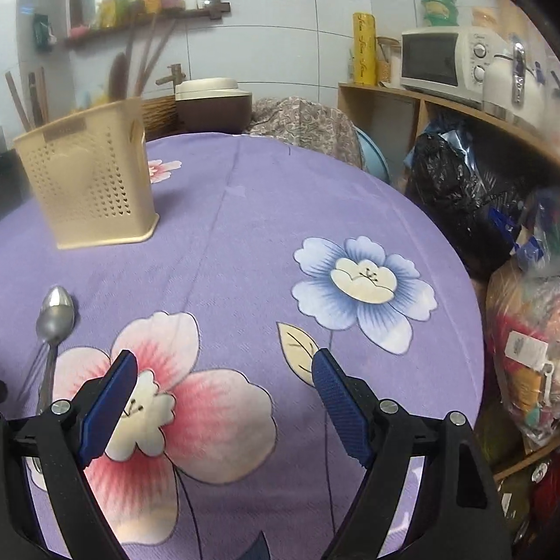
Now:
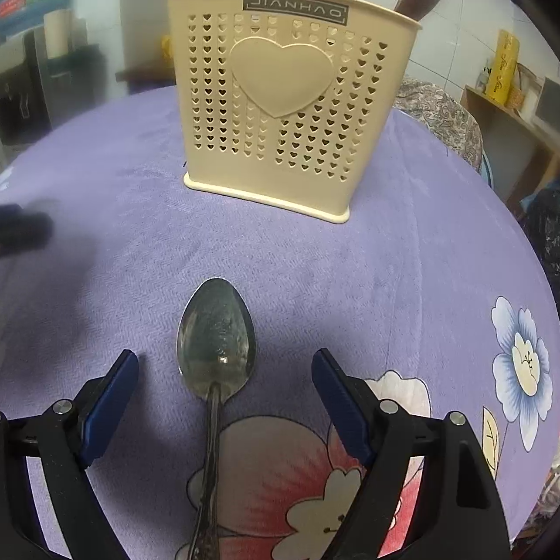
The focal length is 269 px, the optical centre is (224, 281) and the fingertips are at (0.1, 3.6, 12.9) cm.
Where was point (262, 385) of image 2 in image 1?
[77, 333]
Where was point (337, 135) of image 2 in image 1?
[112, 189]
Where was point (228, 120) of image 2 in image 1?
[62, 204]
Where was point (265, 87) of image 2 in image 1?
[69, 180]
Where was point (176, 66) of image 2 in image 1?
[30, 181]
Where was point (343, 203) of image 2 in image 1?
[144, 227]
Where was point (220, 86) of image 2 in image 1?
[51, 186]
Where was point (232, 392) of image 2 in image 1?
[60, 339]
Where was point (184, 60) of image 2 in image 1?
[32, 177]
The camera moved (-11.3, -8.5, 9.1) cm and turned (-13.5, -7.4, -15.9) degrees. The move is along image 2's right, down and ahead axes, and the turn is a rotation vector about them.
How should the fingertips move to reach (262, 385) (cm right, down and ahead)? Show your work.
In image 1: (77, 333)
Lens distortion: significant, but it mostly cancels in the depth
With the camera's turn undone = (77, 333) rotated by (13.5, 7.4, 15.9) degrees = (120, 234)
Disparity in y = 234 - 385 = -151 px
Pixels from centre = 234 - 281 = -47 px
Depth = (focal length · move down - pixels from centre · move ahead) / disparity = (269 · (-8.5) - (-47) · 9.1) / (-151) = (-2286.5 - (-427.7)) / (-151) = -1858.8 / (-151) = 12.3 cm
Right of the camera ≈ 1.8 cm
Down from the camera ≈ 5.1 cm
Offset = (right, down, depth) - fingertips = (1.8, 5.1, 12.3) - (0.1, 3.6, 12.9) = (1.7, 1.5, -0.6) cm
Would the fingertips close on that exact spot? maybe
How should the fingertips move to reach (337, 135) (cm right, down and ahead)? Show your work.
In image 1: (112, 189)
Lens distortion: too large to triangulate
Depth ≈ 13.1 cm
Right of the camera ≈ 6.7 cm
Down from the camera ≈ -8.6 cm
Offset = (right, down, depth) - fingertips = (6.7, -8.6, 13.1) - (0.1, 3.6, 12.9) = (6.6, -12.2, 0.2) cm
Would the fingertips close on that exact spot? no
